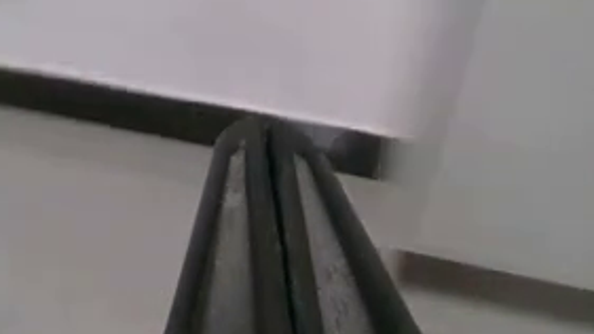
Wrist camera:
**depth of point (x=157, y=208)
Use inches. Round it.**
Approximately 32 in.

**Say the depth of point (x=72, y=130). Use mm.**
Approximately 862 mm.

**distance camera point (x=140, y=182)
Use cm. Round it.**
Approximately 82 cm.

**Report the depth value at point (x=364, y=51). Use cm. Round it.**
Approximately 83 cm.

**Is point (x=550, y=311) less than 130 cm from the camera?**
Yes.

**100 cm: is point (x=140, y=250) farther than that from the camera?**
No.

